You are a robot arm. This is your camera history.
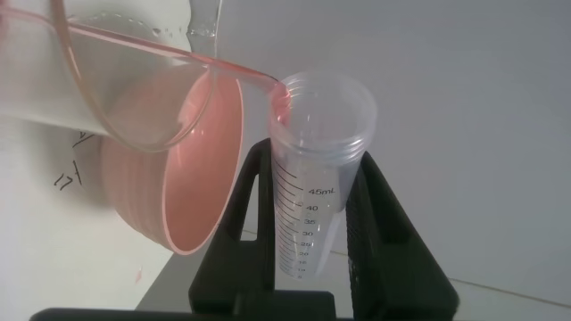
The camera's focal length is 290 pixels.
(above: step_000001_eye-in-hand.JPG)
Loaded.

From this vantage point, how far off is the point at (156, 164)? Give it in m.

0.161 m

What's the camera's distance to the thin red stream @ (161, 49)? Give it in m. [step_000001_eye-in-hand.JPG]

0.238 m

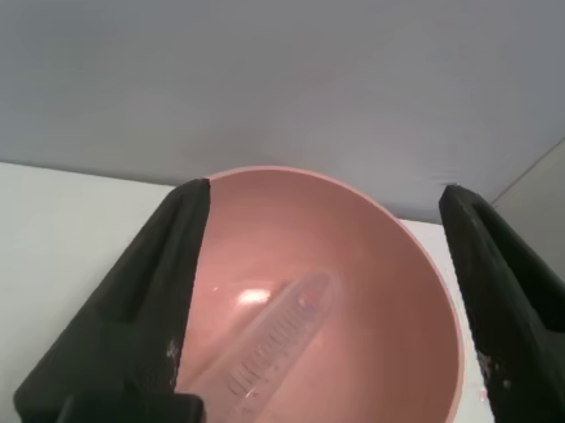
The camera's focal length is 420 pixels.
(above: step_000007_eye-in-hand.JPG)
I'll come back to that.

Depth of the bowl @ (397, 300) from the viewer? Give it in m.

0.220 m

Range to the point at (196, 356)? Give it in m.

0.207 m

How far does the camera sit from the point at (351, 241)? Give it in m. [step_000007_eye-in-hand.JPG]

0.231 m

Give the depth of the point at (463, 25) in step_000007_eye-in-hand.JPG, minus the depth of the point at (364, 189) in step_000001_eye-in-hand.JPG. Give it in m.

0.115 m

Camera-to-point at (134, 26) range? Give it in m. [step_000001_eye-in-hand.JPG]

0.215 m

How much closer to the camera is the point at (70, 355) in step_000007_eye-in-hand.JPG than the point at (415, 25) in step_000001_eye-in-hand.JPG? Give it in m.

0.193 m

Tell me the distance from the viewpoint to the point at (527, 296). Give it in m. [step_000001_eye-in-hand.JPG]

0.410 m

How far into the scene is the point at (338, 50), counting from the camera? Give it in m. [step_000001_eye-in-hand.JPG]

0.283 m

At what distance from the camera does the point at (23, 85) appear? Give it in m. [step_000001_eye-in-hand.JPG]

0.147 m

